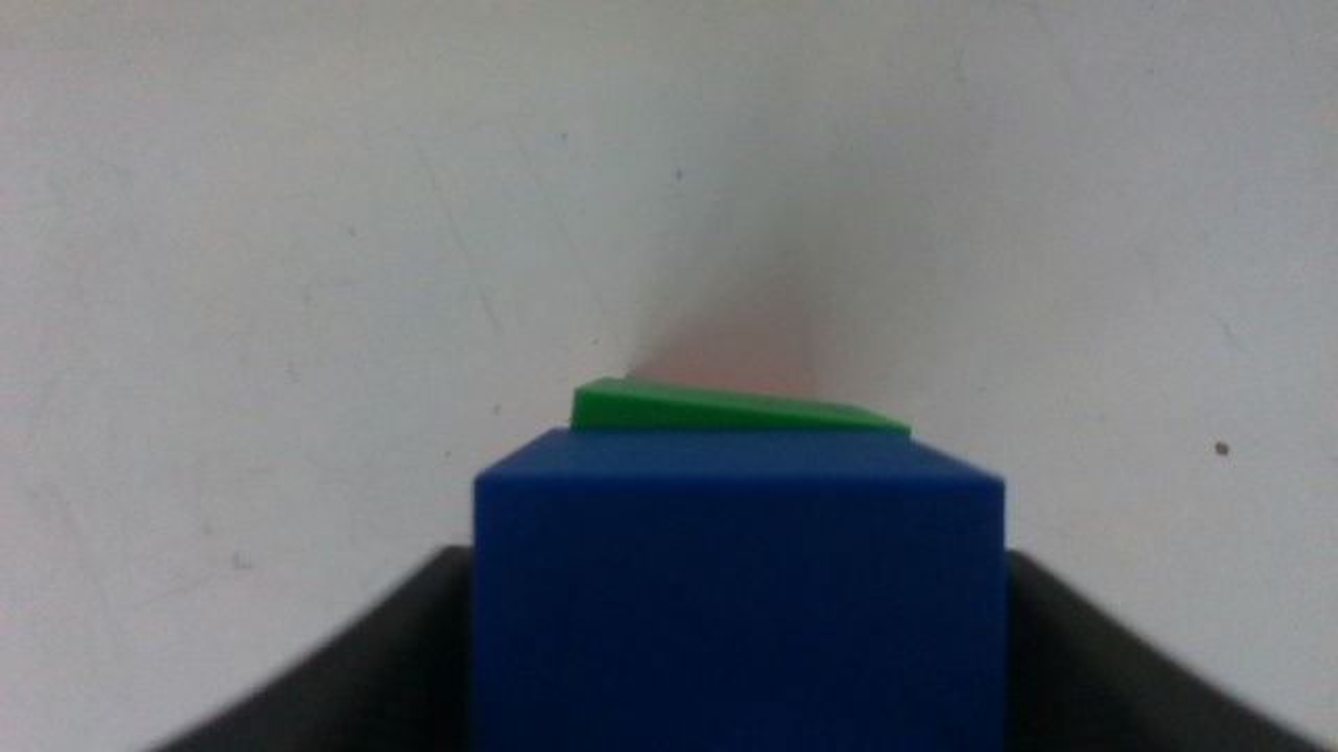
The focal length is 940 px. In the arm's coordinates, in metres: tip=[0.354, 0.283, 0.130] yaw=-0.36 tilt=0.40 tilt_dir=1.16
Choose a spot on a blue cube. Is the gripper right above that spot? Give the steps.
Blue cube: pixel (736, 608)
Spot straight below the gripper: (713, 635)
Gap right in the image: about 0.002 m
Gap up in the image: about 0.006 m
Image right, in the arm's axes = (cos(yaw), sin(yaw)) = (cos(-0.36), sin(-0.36)) = (0.936, -0.352)
Image up, in the arm's axes = (-sin(yaw), cos(yaw)) = (0.352, 0.936)
Move = gap right * image right + gap up * image up = 0.002 * (0.936, -0.352) + 0.006 * (0.352, 0.936) = (0.004, 0.005) m
Goal = tip + move = (0.354, 0.283) + (0.004, 0.005) = (0.358, 0.288) m
Length of the move = sqrt(0.004^2 + 0.005^2) = 0.006 m
Lined up (within 0.02 m)? 0.006 < 0.02, so yes
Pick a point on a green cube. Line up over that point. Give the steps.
Green cube: pixel (732, 408)
Spot straight below the gripper: (713, 635)
Gap right in the image: about 0.011 m
Gap up in the image: about 0.031 m
Image right, in the arm's axes = (cos(yaw), sin(yaw)) = (cos(-0.36), sin(-0.36)) = (0.936, -0.352)
Image up, in the arm's axes = (-sin(yaw), cos(yaw)) = (0.352, 0.936)
Move = gap right * image right + gap up * image up = 0.011 * (0.936, -0.352) + 0.031 * (0.352, 0.936) = (0.021, 0.025) m
Goal = tip + move = (0.354, 0.283) + (0.021, 0.025) = (0.375, 0.308) m
Length of the move = sqrt(0.021^2 + 0.025^2) = 0.033 m
Already lined up (within 0.02 m)? 0.033 >= 0.02, so no
